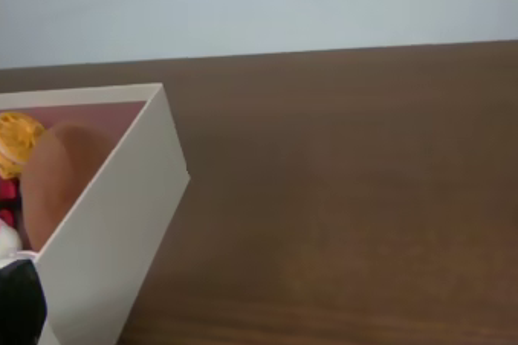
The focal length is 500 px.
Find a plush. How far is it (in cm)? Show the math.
Position in the image: (74, 147)
Edge pixels: (23, 217), (87, 127)
Apparent size = √((87 - 23)² + (217 - 127)²) = 110 px
Physical size ≈ 7.1 cm
Depth = focal length · physical size / apparent size = 500 · 7.1 / 110 = 32.3 cm
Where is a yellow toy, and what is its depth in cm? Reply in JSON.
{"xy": [12, 132], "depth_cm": 37.8}
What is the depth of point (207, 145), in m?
0.472
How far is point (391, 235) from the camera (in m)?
0.339
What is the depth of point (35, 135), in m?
0.384
